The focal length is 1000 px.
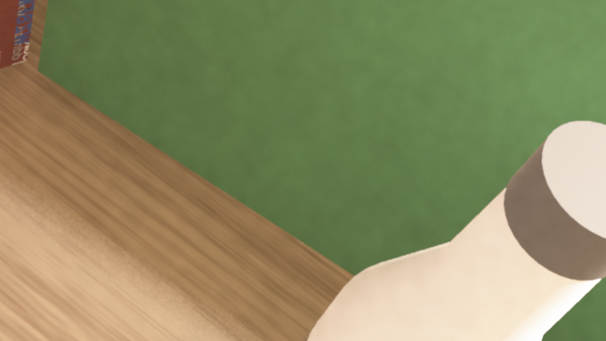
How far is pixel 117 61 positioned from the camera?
0.43 m

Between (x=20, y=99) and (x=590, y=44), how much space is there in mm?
258

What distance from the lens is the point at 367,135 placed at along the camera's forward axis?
39.0 cm

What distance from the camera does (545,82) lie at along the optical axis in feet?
1.09

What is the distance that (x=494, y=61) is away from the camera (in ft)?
1.11

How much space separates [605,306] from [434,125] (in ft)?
0.33

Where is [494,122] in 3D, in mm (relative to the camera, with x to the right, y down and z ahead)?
(68, -17, 356)

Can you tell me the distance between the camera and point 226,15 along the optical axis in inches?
15.03

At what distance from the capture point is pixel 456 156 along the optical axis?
37.6 cm

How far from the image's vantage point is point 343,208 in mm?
428

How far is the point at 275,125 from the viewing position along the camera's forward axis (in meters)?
0.41

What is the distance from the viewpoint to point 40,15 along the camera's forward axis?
483 millimetres

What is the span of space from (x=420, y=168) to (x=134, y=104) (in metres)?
0.14

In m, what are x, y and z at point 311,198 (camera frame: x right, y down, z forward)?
(0.003, 0.012, 0.433)

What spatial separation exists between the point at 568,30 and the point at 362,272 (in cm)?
10.2

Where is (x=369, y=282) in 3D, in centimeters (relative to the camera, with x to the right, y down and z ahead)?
(1.8, 3.1, 27.5)
